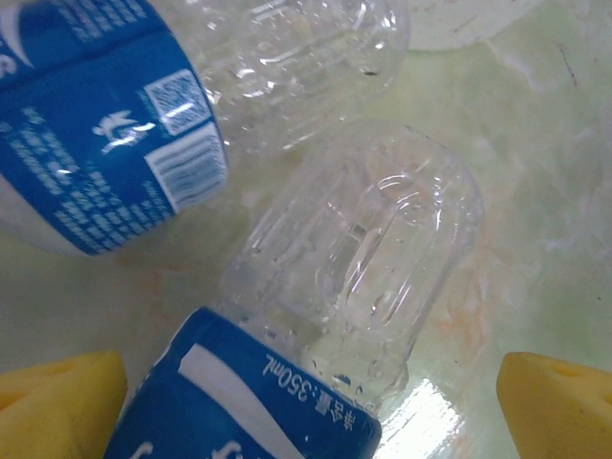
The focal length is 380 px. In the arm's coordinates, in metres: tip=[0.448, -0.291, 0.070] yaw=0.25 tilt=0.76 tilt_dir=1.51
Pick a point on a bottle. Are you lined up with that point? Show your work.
Bottle: at (300, 353)
Spot straight below the gripper: (274, 333)
Offset right in the image ≈ 0.010 m
Offset up in the image ≈ -0.008 m
Image right, in the arm's axes = (cos(yaw), sin(yaw)) = (cos(0.25), sin(0.25)) = (0.969, 0.247)
Image up, in the arm's axes = (-sin(yaw), cos(yaw)) = (-0.247, 0.969)
Move = offset right * image right + offset up * image up = 0.010 * (0.969, 0.247) + (-0.008) * (-0.247, 0.969) = (0.012, -0.005) m
Target = tip + move = (0.448, -0.291) + (0.012, -0.005) = (0.460, -0.296) m
Length of the move = sqrt(0.012^2 + (-0.005)^2) = 0.013 m
Lined up (within 0.02 m)? 0.013 < 0.02, so yes
